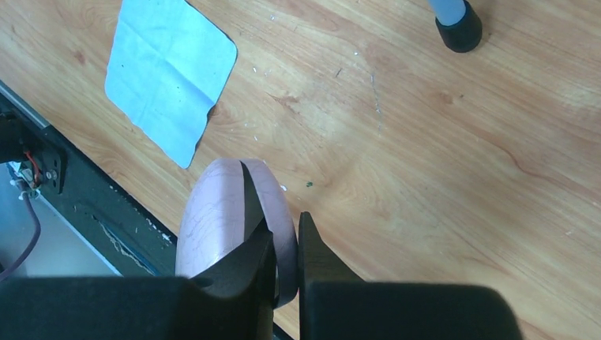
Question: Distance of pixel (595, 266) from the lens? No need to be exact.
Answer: About 189 mm.

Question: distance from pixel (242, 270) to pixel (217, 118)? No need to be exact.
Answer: It comes to 231 mm.

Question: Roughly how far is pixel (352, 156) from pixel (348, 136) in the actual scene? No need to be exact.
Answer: I'd say 15 mm.

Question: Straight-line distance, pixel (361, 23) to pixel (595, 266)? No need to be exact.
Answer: Around 198 mm, point to point.

